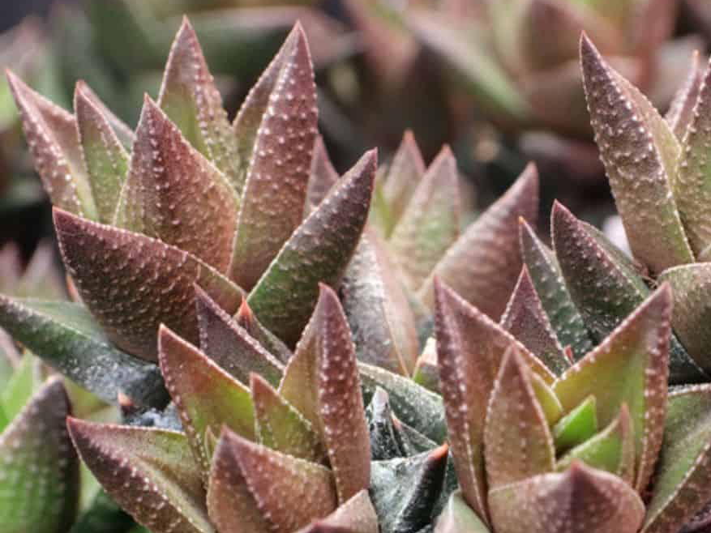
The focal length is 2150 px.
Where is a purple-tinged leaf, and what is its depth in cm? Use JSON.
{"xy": [274, 159], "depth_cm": 24.5}
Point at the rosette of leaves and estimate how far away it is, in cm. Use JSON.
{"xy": [578, 493], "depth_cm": 21.1}
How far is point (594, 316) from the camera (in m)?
0.24
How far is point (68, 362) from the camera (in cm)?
25.1
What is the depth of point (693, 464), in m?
0.22
